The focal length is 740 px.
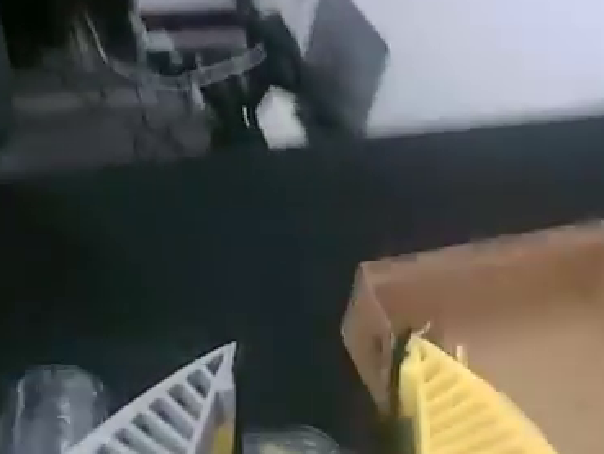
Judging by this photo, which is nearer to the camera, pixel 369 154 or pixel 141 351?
pixel 141 351

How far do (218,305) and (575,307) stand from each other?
223 mm

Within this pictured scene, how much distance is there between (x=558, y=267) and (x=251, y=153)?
0.252 meters

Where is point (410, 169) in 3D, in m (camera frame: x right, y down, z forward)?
(0.084, -0.045, 0.572)

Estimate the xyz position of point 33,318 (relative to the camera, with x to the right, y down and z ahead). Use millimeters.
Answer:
(-155, 53, 437)

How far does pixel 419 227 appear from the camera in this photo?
52.0 centimetres

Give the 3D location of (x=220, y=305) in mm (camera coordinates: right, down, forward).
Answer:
(-50, 48, 452)

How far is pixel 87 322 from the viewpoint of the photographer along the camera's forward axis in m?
0.436

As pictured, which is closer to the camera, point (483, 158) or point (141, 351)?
point (141, 351)

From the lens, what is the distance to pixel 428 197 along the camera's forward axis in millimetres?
546

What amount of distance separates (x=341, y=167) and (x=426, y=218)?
0.083 m

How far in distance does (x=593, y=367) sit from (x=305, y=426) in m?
0.174

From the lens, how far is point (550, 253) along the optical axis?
433 mm

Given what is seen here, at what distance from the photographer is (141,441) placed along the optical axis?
0.332 ft

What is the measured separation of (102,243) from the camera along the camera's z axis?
48.8cm

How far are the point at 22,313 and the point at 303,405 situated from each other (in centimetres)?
17.5

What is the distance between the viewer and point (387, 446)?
0.380 m

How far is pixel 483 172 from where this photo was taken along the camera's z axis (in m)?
0.573

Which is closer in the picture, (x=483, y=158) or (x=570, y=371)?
(x=570, y=371)

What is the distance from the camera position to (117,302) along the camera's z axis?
44.9 centimetres

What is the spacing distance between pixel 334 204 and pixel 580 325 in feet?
0.616
